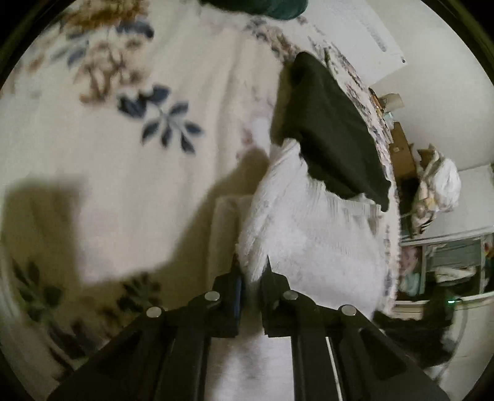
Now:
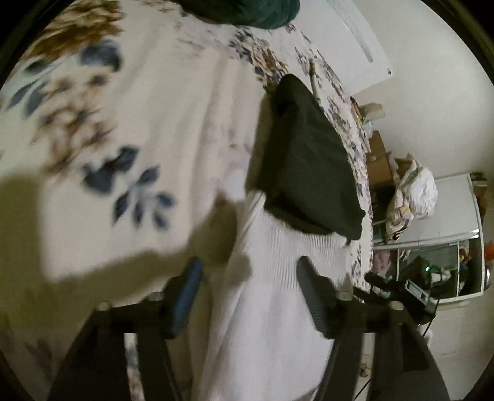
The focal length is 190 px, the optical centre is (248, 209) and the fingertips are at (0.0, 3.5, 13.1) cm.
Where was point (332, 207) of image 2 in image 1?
[356, 169]
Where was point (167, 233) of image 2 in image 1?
[195, 156]
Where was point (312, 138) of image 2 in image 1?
[330, 102]
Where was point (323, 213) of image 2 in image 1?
[348, 169]
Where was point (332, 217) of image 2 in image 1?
[358, 178]
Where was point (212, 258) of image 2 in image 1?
[240, 189]
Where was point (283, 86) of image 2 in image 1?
[298, 61]
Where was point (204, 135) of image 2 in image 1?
[229, 86]
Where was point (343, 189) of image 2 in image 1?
[364, 156]
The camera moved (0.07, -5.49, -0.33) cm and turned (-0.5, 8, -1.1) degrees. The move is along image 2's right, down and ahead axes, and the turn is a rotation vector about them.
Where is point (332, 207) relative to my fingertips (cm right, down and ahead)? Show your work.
Match in image 1: (356, 169)
Lens distortion: too large to triangulate
Depth by eye: about 24.9 cm
Right of the camera: about 11.7 cm
Down from the camera: about -0.3 cm
Offset = (right, down, depth) - fingertips = (11.7, -0.3, 24.9) - (0.0, 3.5, 13.1) = (11.7, -3.8, 11.8) cm
If I closed now, would that point be between the fingertips? no
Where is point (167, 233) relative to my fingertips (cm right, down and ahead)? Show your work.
Match in image 1: (195, 156)
Lens distortion: small
Without the rotation = (195, 156) rotated by (0.5, -8, 1.1) degrees = (166, 150)
Disparity in y = 150 - 233 = -83 px
Pixels from centre = 150 - 209 = -59 px
Depth = (focal length * move down - pixels from centre * move ahead) / disparity = (190 * (-5.49) - (-59) * (-0.33)) / (-83) = (-1043.1 - 19.47) / (-83) = -1062.57 / (-83) = 12.8 cm
Right of the camera: about -5.9 cm
Down from the camera: about 1.7 cm
Offset = (right, down, depth) - fingertips = (-5.9, 1.7, 12.8) - (0.0, 3.5, 13.1) = (-5.9, -1.8, -0.3) cm
If I closed now, would that point be between the fingertips? no
